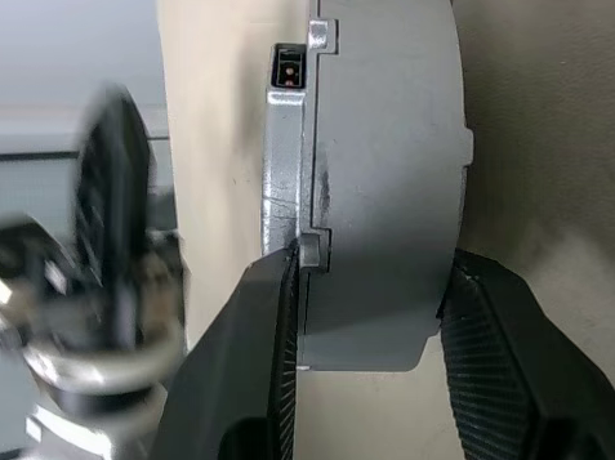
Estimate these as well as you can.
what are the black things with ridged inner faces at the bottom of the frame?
gripper fingers

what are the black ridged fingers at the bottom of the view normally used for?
They're used for gripping and holding objects.

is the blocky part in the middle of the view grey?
yes, it's grey

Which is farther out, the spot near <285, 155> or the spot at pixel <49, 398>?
The spot at pixel <49, 398>

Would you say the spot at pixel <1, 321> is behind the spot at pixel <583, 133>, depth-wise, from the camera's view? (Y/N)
Y

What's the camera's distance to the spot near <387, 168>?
8.2 centimetres

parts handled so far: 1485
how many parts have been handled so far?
1485 parts have been handled so far.

